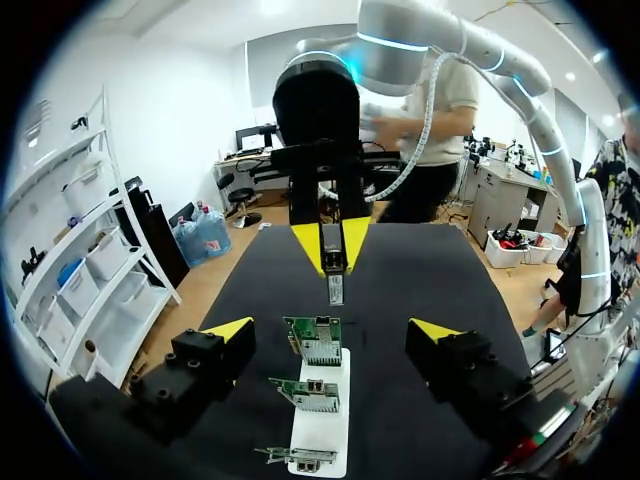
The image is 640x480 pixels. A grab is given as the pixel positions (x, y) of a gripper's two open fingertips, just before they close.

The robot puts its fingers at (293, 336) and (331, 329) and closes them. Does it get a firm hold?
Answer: No

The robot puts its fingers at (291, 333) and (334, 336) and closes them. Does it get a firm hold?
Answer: No

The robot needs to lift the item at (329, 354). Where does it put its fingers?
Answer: [[282, 334], [345, 326]]

